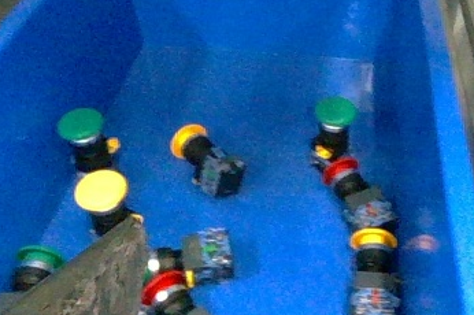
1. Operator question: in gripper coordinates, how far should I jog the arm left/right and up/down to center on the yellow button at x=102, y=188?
18.3 cm left, 20.3 cm down
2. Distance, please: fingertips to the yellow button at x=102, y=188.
roughly 39.3 cm
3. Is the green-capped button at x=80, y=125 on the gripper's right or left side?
left
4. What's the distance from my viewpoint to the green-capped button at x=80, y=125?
roughly 49.2 cm
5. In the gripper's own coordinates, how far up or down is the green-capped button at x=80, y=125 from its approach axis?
18.2 cm down
